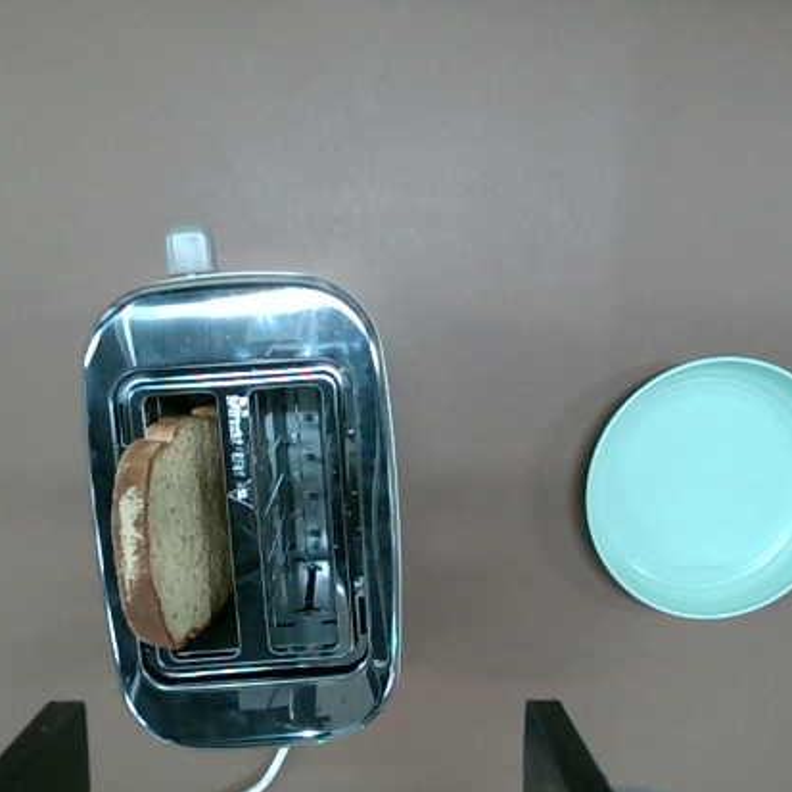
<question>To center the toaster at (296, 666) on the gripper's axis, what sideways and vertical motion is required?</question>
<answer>left: 21 mm, down: 79 mm</answer>
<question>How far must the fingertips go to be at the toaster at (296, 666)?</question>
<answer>235 mm</answer>
